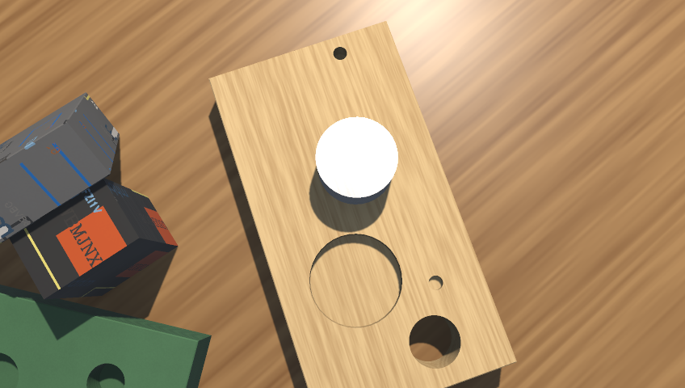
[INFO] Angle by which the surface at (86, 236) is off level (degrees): 0
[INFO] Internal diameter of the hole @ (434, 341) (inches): 1.0
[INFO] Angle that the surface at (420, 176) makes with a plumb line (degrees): 90
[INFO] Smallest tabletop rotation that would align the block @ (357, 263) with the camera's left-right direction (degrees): 71
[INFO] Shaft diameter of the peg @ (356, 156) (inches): 1.6
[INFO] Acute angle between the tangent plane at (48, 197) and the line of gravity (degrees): 55
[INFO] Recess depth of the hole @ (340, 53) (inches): 0.4
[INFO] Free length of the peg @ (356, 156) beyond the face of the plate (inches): 0.9
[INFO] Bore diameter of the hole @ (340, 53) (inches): 0.3
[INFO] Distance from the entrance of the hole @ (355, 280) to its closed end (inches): 0.3
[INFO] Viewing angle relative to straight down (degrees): 9
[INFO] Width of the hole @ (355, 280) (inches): 1.9
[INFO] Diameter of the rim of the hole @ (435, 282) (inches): 0.3
